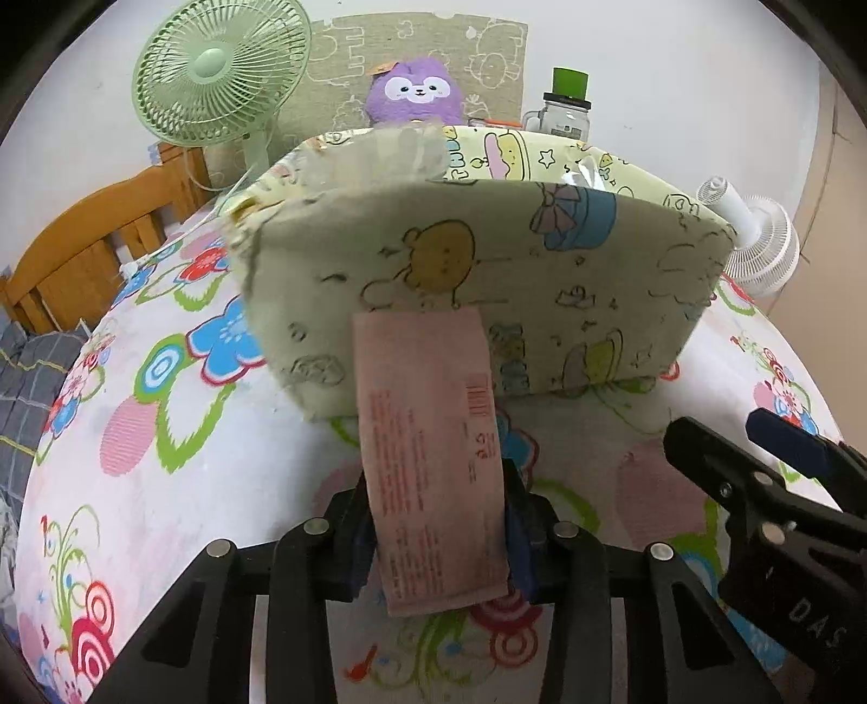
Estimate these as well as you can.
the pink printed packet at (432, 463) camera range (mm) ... 88
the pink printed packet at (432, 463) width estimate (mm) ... 38
